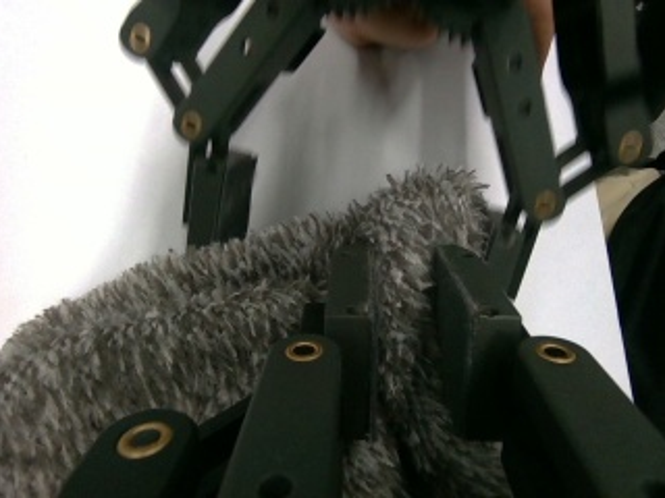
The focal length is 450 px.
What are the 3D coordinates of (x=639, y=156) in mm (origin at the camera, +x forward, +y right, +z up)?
(98, 70, 21)

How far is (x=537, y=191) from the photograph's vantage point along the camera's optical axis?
10.5 centimetres

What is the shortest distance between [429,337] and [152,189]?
11.7 cm

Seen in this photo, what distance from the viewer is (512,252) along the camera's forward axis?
10.9 centimetres

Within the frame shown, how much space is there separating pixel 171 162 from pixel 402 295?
0.370 ft

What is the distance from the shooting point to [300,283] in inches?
3.71

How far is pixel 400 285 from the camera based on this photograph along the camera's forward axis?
0.282 feet

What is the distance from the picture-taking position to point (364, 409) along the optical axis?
7.1 centimetres

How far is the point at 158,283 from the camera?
0.097 meters

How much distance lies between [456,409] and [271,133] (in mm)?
125

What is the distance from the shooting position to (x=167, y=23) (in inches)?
4.20

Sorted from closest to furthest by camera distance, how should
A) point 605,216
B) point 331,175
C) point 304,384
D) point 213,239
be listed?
point 304,384 → point 213,239 → point 331,175 → point 605,216

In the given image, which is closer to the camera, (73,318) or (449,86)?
(73,318)

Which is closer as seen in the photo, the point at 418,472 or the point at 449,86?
the point at 418,472

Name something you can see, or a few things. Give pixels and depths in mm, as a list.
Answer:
- cloth (181,333): 88 mm

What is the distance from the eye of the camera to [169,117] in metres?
0.170

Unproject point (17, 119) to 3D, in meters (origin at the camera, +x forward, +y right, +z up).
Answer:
(0.167, -0.112, 0.046)

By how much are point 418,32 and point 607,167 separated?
7.2 centimetres
